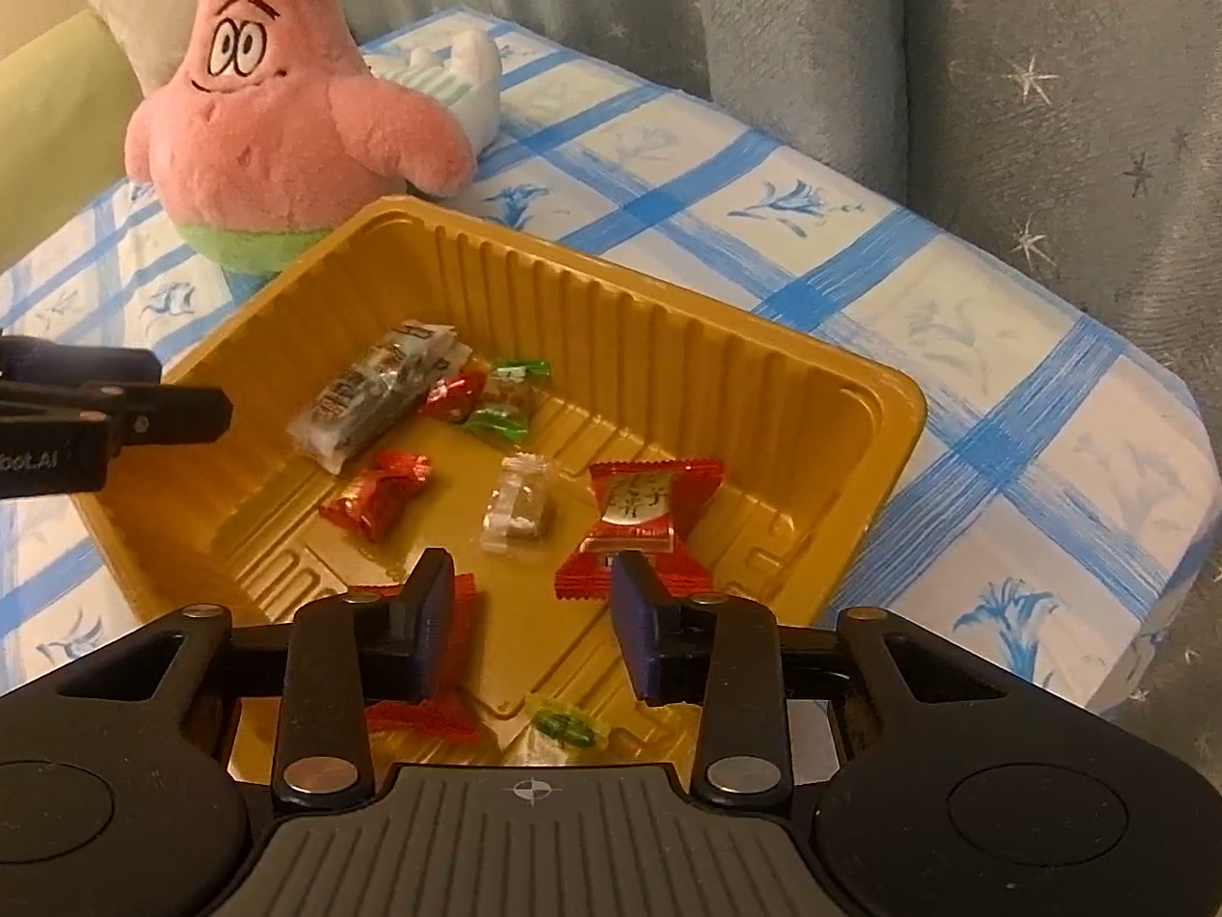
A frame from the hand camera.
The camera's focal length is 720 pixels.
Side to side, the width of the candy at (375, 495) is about 0.024 m.
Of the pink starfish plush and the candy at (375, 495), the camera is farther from the pink starfish plush.
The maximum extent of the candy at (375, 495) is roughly 0.044 m.
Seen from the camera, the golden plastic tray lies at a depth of 0.269 m.
